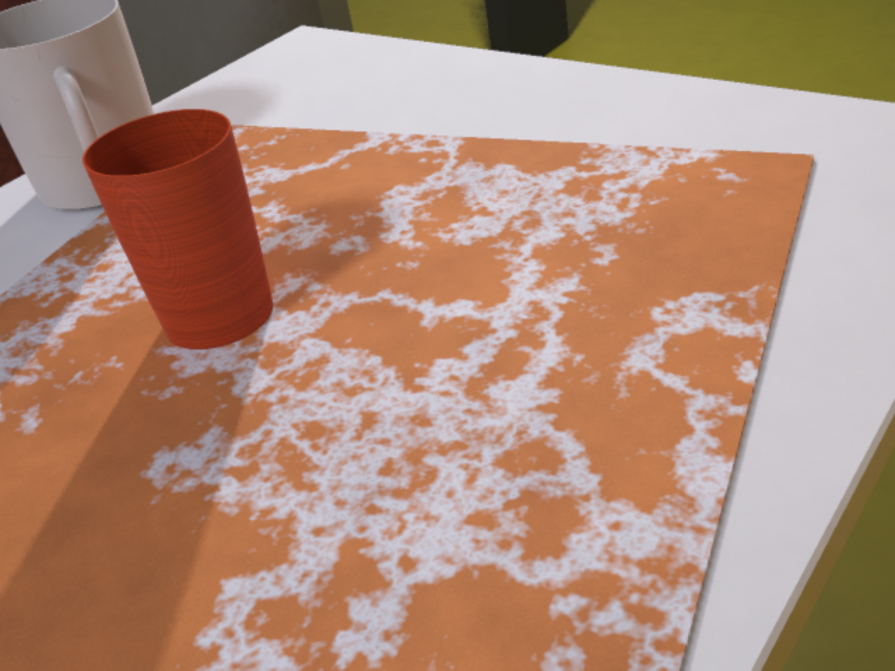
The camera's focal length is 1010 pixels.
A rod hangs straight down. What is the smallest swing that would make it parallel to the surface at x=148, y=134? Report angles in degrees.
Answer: 2
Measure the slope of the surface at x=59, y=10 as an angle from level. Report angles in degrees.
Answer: 90
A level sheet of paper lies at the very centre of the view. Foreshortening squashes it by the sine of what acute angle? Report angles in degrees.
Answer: 36
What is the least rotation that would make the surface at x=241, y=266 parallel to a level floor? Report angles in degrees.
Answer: 86
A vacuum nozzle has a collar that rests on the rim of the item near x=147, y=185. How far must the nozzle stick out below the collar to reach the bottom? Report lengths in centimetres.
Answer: 8
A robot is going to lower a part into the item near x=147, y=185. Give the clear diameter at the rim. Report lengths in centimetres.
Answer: 6
